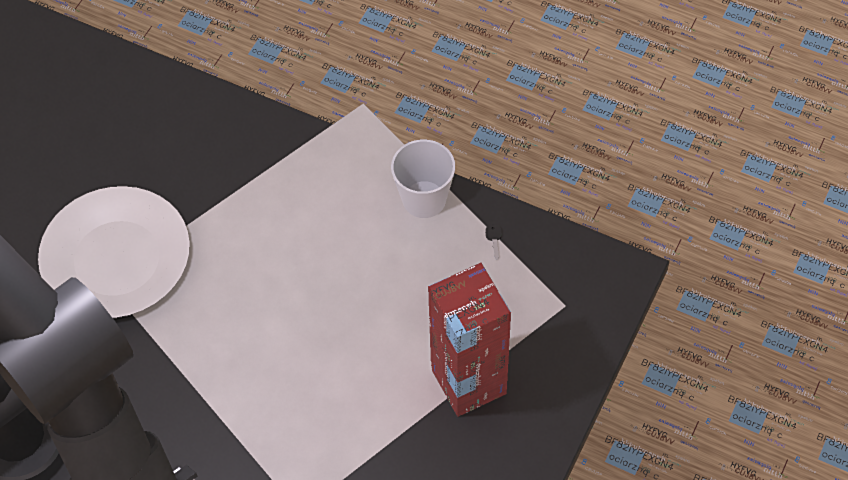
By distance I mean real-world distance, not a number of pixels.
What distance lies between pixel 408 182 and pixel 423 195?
0.283 ft

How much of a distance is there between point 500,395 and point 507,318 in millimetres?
202

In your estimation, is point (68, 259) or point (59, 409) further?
point (68, 259)

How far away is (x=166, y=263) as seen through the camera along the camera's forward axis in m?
2.086

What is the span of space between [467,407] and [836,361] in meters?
0.987

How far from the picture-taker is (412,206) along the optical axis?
2094mm

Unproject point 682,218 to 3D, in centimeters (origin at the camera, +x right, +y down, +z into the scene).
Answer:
(45.4, -3.8, 287.0)

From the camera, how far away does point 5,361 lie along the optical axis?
1332 mm

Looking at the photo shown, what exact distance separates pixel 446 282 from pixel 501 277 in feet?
0.854

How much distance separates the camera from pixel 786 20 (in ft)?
10.108

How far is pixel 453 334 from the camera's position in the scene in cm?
180.6

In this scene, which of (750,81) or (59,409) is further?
(750,81)

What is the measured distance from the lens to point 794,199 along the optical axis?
2.885 meters

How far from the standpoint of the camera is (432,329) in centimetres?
190.3

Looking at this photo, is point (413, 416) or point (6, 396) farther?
point (413, 416)

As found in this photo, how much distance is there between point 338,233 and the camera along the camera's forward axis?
2113 millimetres

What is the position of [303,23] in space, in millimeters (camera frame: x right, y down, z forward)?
(-229, -411, 3099)
